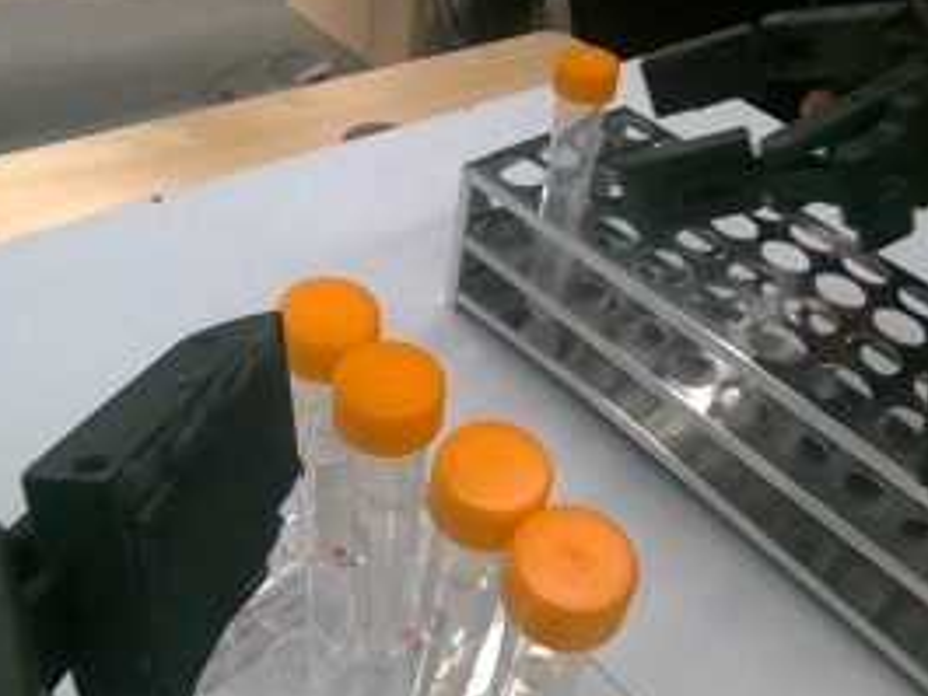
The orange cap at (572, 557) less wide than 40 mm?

yes

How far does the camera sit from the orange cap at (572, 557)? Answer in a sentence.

The orange cap at (572, 557) sits about 119 mm away.

